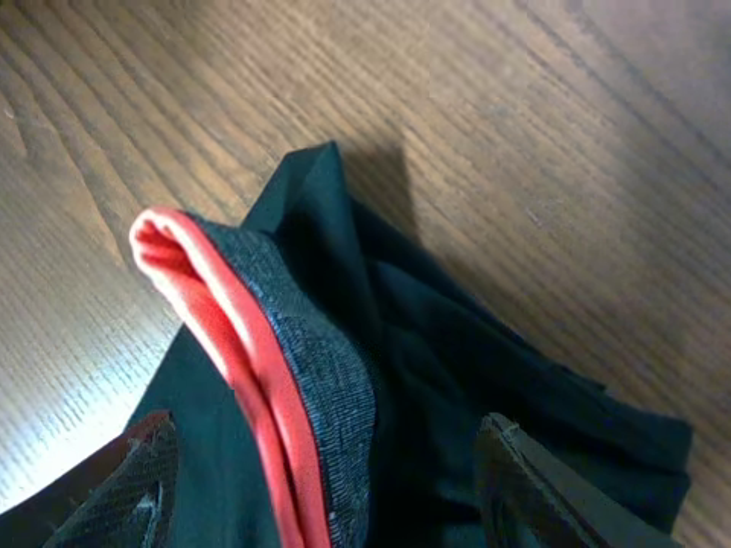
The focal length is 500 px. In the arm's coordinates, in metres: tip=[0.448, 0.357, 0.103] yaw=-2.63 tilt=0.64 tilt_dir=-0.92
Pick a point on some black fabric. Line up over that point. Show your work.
Black fabric: pixel (456, 370)
Where the gripper would land: (336, 439)
Error right in the image ≈ 0.037 m
Error up in the image ≈ 0.016 m
Image right, in the arm's axes = (cos(yaw), sin(yaw)) = (cos(-2.63), sin(-2.63)) = (-0.872, -0.490)
Image up, in the arm's axes = (-sin(yaw), cos(yaw)) = (0.490, -0.872)
Move = error right * image right + error up * image up = 0.037 * (-0.872, -0.490) + 0.016 * (0.490, -0.872) = (-0.024, -0.032) m
Target = tip + move = (0.448, 0.357) + (-0.024, -0.032) = (0.424, 0.325) m
Distance to move = sqrt((-0.024)^2 + (-0.032)^2) = 0.040 m
Lined up before the move (within 0.02 m)? 0.040 >= 0.02, so no
